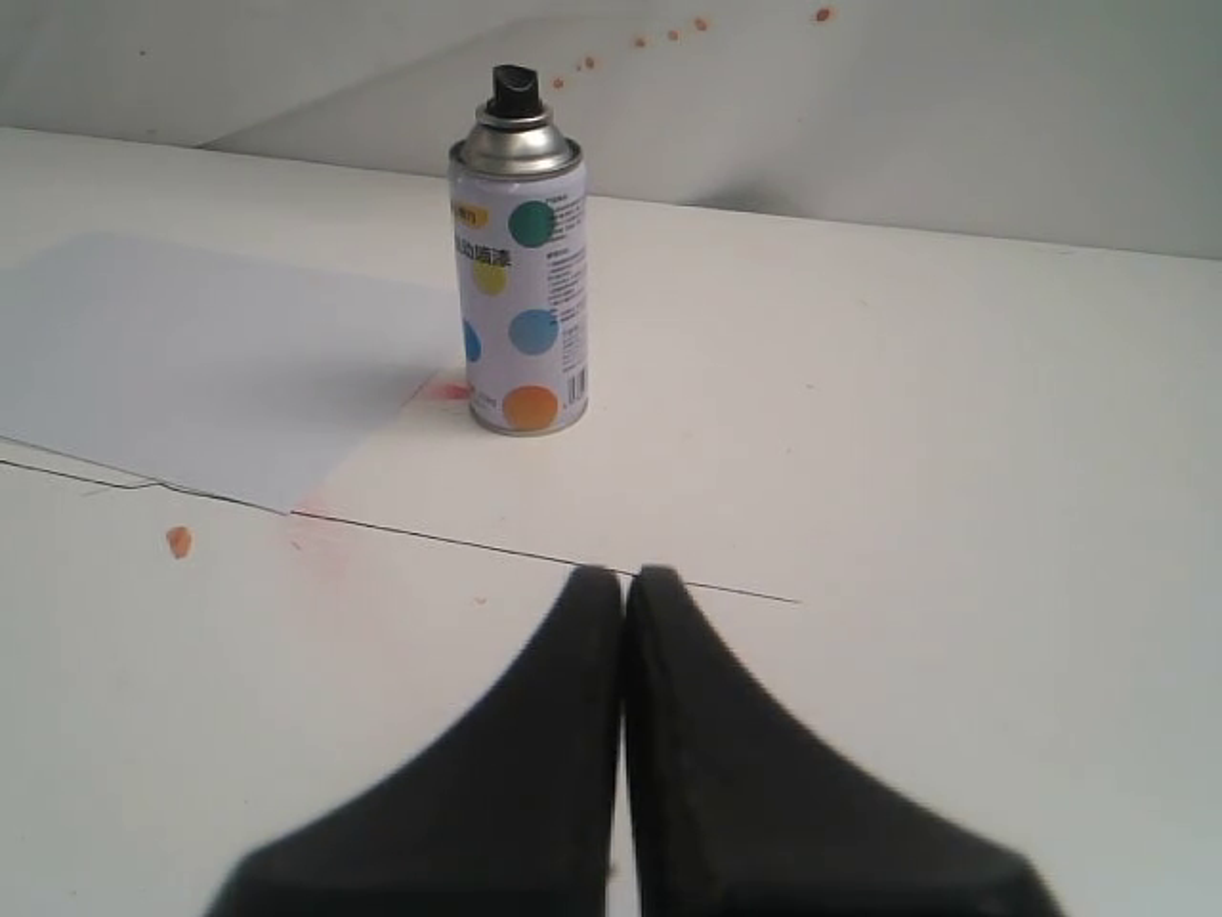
| farther of the spray can at [518, 287] and the paper at [212, 365] | paper |
| the spray can at [518, 287] end-to-end length (centimeters) | 16.8 |
| the spray can at [518, 287] grip opening (centimeters) | 5.8 |
